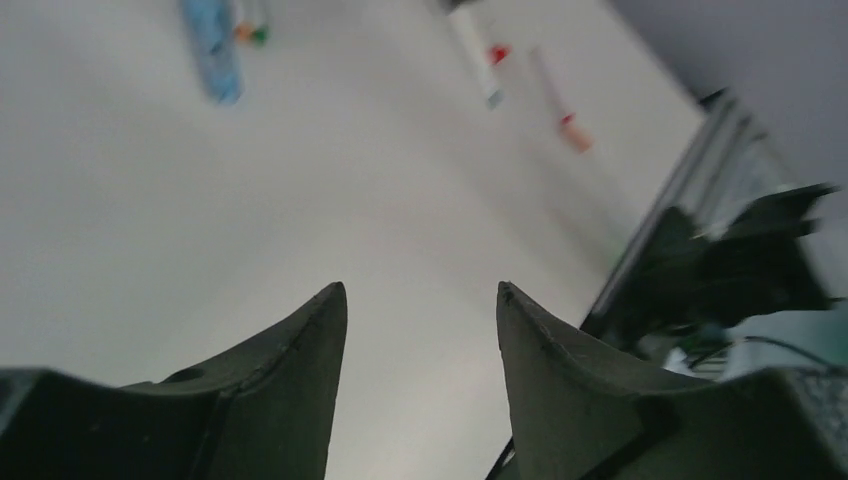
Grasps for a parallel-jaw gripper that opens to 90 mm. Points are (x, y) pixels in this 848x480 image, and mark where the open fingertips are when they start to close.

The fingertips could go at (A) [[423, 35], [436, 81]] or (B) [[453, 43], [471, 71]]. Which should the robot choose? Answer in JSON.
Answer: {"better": "B", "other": "misses"}

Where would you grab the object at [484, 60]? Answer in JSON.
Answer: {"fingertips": [[452, 74], [491, 40]]}

